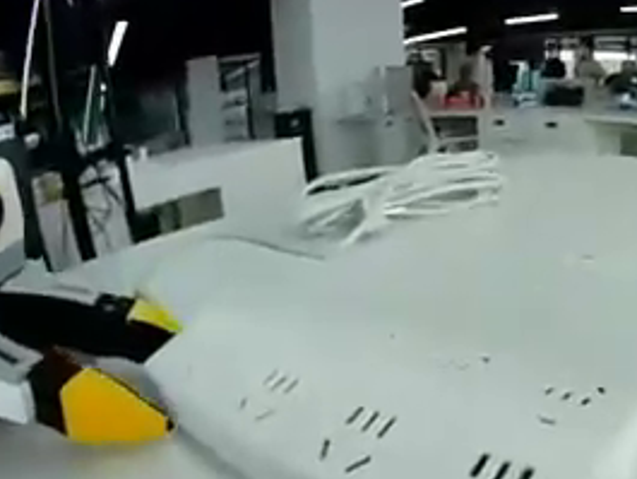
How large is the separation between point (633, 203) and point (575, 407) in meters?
0.454

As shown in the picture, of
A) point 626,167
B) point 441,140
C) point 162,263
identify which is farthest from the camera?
point 441,140

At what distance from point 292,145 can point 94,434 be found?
213.6 centimetres

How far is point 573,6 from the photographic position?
4.290 meters

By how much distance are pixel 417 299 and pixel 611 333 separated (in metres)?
0.125

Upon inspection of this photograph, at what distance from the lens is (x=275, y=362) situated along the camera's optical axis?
0.208 meters

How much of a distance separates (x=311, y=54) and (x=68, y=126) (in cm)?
352.6

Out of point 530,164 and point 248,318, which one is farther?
point 530,164

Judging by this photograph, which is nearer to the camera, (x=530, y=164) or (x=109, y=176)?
(x=530, y=164)

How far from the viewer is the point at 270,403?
0.187 metres

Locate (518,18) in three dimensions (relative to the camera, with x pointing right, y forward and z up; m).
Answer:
(1.864, 4.657, 2.382)

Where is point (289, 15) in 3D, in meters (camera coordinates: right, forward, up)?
(-0.394, 4.451, 2.073)

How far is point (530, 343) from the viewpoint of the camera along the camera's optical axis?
0.770 ft

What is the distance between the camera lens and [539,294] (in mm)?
289

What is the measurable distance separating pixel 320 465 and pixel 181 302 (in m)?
0.275

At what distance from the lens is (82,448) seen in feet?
0.709

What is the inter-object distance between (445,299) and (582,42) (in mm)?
5048

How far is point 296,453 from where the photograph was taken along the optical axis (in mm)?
159

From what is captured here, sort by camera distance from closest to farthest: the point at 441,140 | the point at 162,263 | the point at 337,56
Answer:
the point at 162,263 → the point at 441,140 → the point at 337,56

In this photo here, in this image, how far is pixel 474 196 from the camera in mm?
549

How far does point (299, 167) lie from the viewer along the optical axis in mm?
2289

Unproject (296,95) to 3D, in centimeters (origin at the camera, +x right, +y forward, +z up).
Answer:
(-25.1, 449.9, 129.6)
